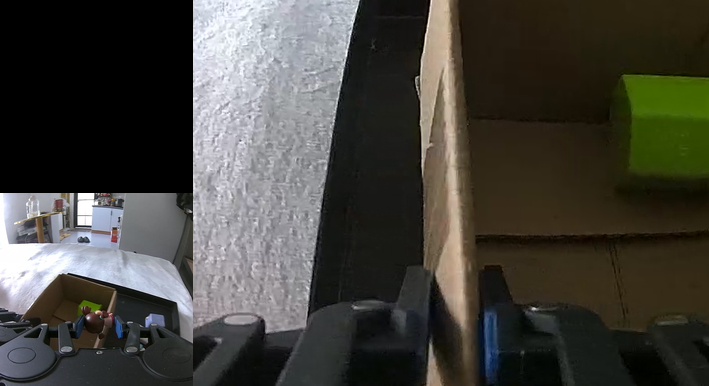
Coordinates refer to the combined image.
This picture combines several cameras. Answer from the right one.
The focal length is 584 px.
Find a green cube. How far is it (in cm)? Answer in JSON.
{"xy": [678, 137], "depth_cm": 20.6}
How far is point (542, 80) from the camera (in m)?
0.232
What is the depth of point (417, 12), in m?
0.315
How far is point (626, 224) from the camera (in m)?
0.213
